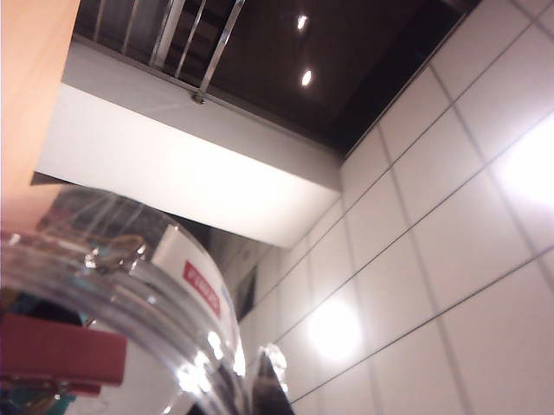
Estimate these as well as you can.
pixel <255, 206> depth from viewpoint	3.4 m
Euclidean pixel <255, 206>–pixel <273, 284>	1.0 m
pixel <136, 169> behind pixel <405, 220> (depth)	0.6 m
